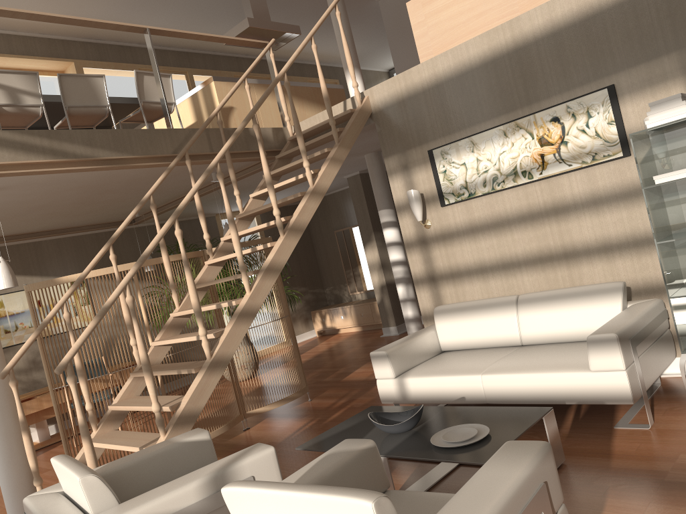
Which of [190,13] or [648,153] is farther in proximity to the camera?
[190,13]

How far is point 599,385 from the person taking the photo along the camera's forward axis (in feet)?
10.6

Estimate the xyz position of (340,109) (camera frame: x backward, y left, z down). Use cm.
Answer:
(-557, 2, -138)

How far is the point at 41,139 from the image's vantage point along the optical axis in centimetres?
426

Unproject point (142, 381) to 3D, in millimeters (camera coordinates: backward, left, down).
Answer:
(-4349, 1469, 910)

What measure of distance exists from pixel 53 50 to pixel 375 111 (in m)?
5.21

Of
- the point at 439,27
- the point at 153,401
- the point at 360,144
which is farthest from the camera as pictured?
the point at 360,144

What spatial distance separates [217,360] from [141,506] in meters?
1.53

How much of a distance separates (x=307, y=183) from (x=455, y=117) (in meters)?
3.91

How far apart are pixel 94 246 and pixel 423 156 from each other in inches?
197

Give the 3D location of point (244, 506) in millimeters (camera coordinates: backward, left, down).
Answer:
(-1732, 288, 728)

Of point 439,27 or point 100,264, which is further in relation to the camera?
point 100,264

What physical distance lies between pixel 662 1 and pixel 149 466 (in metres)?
4.02

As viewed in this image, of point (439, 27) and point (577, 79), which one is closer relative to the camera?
point (577, 79)

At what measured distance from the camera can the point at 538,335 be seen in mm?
4071

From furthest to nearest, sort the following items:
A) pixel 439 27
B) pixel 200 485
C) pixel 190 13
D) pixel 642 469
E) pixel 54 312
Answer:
1. pixel 190 13
2. pixel 439 27
3. pixel 54 312
4. pixel 642 469
5. pixel 200 485

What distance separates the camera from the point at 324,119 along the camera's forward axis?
572cm

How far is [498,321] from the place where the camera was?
4.28m

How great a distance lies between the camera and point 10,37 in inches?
301

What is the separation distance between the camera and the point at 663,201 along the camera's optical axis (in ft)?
11.8

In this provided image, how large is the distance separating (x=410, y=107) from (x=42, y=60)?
5517 mm

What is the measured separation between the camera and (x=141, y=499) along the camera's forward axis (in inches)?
91.0

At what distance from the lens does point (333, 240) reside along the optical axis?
34.5 feet
